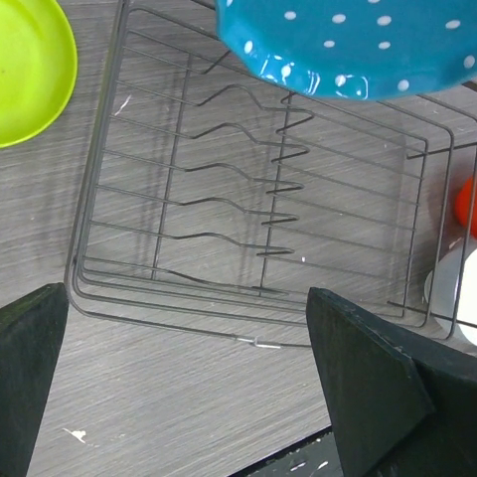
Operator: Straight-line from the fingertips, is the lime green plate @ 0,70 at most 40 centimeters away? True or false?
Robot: true
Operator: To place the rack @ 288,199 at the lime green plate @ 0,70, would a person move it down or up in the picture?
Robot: up
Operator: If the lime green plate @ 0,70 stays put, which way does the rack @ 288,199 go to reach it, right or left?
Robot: left
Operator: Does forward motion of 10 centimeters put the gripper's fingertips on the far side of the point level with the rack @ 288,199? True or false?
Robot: false
